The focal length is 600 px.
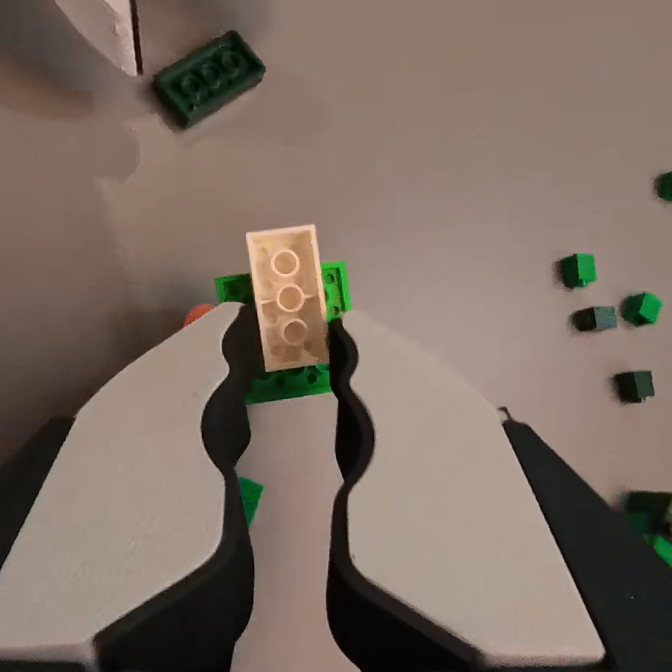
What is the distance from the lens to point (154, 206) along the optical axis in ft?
0.589

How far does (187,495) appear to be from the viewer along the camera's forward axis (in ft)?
0.257

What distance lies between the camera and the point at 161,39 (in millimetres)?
192

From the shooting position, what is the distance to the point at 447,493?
0.082 meters

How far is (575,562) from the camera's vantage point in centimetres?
7.4

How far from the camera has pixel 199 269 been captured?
18.1 cm

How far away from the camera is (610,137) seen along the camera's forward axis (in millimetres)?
255

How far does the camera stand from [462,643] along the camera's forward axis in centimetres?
6.3

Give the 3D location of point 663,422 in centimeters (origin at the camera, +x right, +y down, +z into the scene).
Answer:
(12.2, 3.4, 23.6)

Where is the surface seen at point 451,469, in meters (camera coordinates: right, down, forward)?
(0.016, 0.019, 0.086)

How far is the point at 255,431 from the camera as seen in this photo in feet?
0.581
